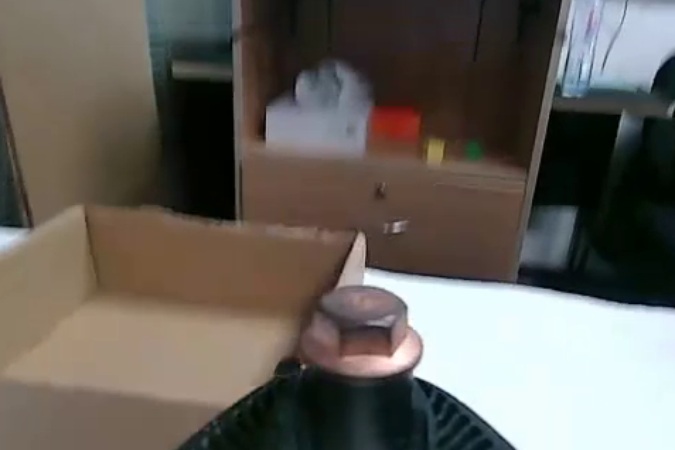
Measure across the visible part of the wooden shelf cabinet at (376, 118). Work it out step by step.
Real size ≈ 55.3 cm
Edge pixels: (235, 111), (545, 127)
Size in the image = sqrt((545 - 235)^2 + (127 - 111)^2) = 310 px
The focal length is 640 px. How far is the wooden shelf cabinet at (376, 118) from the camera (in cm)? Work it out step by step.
Distance = focal length * real size / size in the image = 640 * 55.3 / 310 = 114.2 cm
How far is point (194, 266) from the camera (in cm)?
34.4
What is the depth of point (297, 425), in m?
0.120
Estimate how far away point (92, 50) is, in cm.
127.1
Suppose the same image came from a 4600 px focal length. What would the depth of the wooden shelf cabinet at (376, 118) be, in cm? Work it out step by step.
Distance = focal length * real size / size in the image = 4600 * 55.3 / 310 = 820.6 cm
